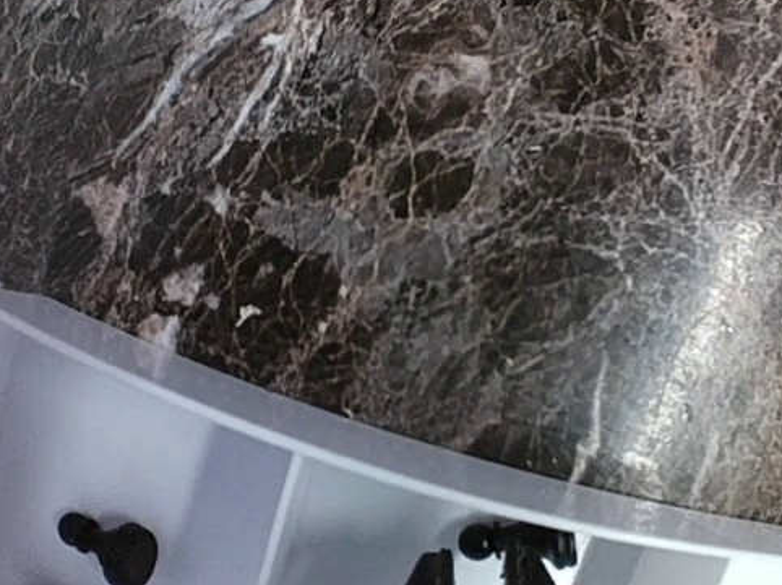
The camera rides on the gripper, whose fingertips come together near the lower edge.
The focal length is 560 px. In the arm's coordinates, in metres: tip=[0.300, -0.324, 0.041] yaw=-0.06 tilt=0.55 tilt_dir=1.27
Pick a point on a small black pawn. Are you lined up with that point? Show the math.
Small black pawn: pixel (125, 550)
Where the gripper would land: (467, 540)
Gap right in the picture ≈ -0.075 m
Gap up in the picture ≈ -0.003 m
Picture right, in the arm's axes = (cos(yaw), sin(yaw)) = (cos(-0.06), sin(-0.06)) = (0.998, -0.060)
Picture up, in the arm's axes = (-sin(yaw), cos(yaw)) = (0.060, 0.998)
Move = gap right × picture right + gap up × picture up = -0.075 × (0.998, -0.060) + (-0.003) × (0.060, 0.998) = (-0.075, 0.002) m
Goal = tip + move = (0.300, -0.324) + (-0.075, 0.002) = (0.225, -0.322) m
Length of the move = √((-0.075)² + 0.002²) = 0.075 m
Lined up (within 0.02 m)? 0.075 ≥ 0.02, so no
